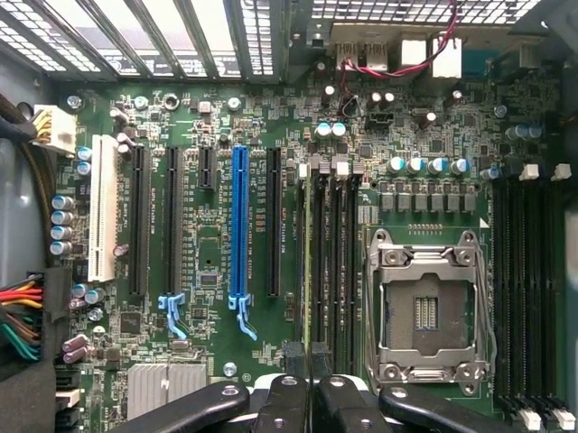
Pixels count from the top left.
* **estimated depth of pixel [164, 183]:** 21.9 cm
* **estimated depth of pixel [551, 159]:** 22.9 cm
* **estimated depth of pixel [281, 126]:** 22.5 cm
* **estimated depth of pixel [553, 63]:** 23.0 cm
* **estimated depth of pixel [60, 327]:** 20.8 cm
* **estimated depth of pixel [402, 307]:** 22.0 cm
